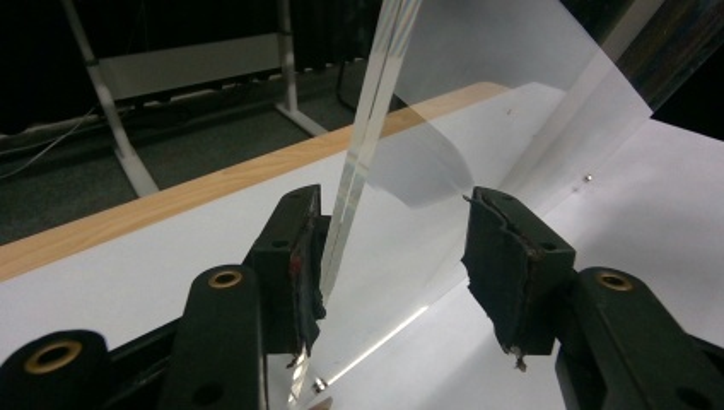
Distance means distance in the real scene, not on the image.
the spot at (497,217)–the spot at (571,333) distance = 0.1 feet
the spot at (279,106)–the spot at (526,219) distance = 6.4 feet
the spot at (144,147)–the spot at (192,57) distance = 1.4 feet
front-most of the spot at (526,219), the spot at (192,57) = the spot at (526,219)
the spot at (571,333)/the spot at (279,106) closer to camera = the spot at (571,333)
